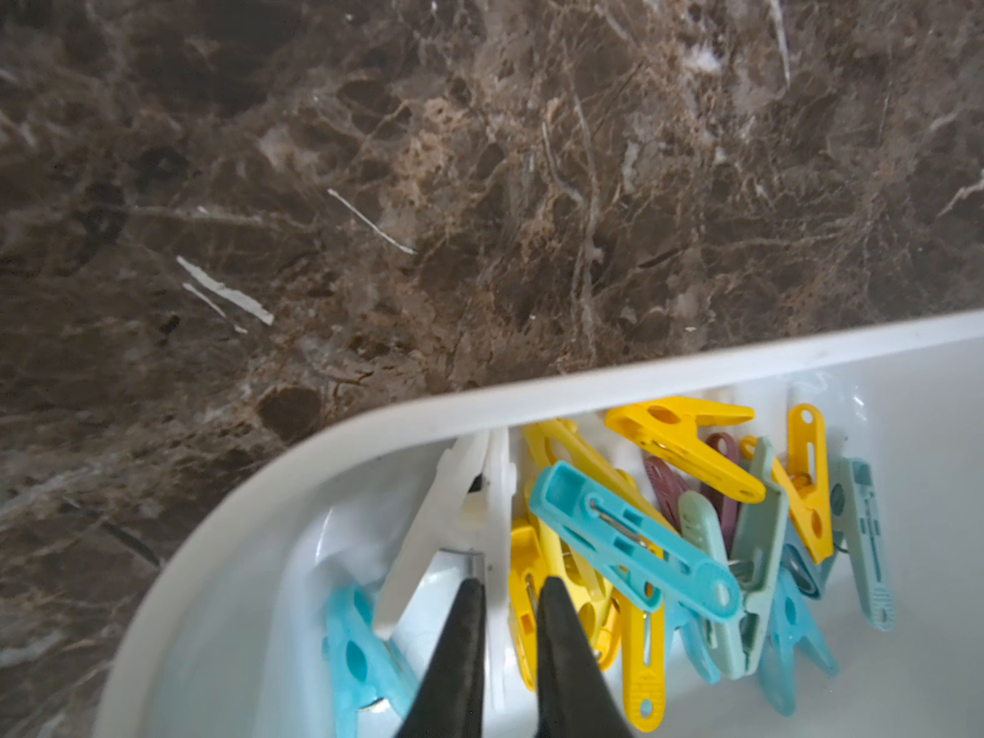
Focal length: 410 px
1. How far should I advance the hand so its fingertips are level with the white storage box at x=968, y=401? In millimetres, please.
Approx. 57 millimetres.
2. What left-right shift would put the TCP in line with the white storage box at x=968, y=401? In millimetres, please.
About 155 millimetres to the right.
